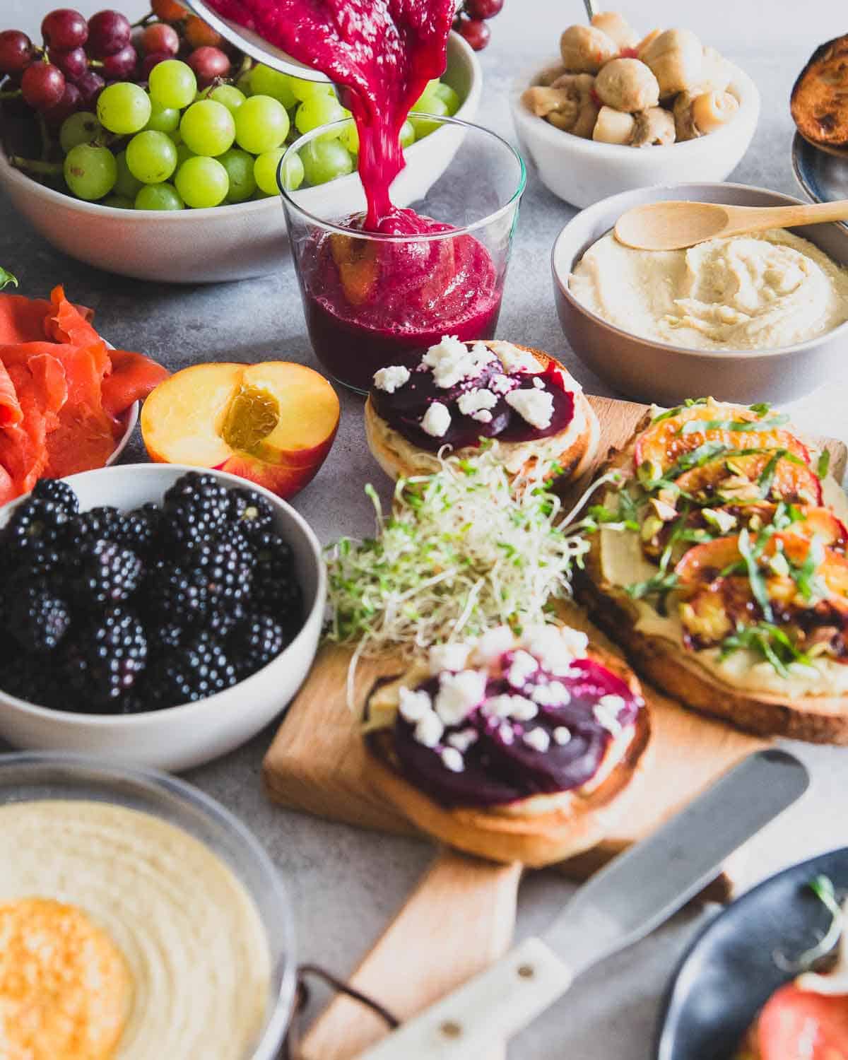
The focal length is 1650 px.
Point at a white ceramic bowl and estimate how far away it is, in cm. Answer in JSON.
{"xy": [629, 165], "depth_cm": 73.1}
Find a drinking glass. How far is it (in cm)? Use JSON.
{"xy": [405, 271], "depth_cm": 63.1}
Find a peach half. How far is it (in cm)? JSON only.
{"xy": [245, 422], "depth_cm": 62.4}
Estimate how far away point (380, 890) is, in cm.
52.1
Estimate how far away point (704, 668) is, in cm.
53.4
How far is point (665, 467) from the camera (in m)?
0.587
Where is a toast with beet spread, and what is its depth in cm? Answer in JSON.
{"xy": [510, 744], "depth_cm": 49.9}
